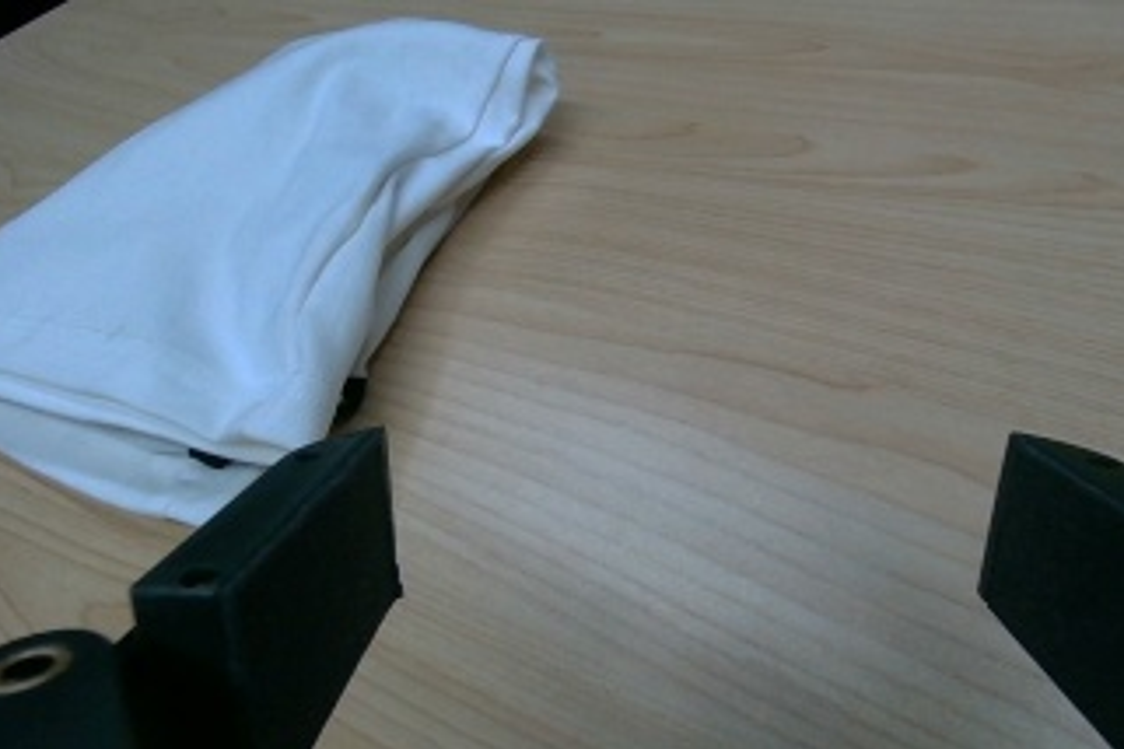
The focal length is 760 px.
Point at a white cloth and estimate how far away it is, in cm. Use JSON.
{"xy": [152, 323], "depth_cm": 20.6}
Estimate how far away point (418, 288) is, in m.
0.24
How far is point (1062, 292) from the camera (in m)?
0.19
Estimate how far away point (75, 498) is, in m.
0.21
